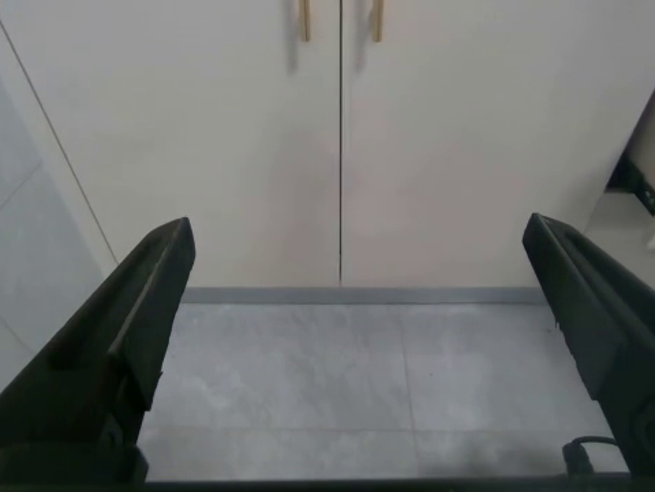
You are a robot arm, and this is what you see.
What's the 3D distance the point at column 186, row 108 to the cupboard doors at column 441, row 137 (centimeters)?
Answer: Just about 36.9 centimeters.
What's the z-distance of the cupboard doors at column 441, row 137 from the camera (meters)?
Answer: Somewhere near 0.657 meters.
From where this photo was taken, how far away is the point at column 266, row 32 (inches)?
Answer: Looks like 21.8 inches.
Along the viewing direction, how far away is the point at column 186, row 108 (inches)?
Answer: Its depth is about 24.6 inches.
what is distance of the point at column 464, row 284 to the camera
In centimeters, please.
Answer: Depth: 89.3 centimeters.
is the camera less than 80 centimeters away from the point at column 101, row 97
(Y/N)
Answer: Y
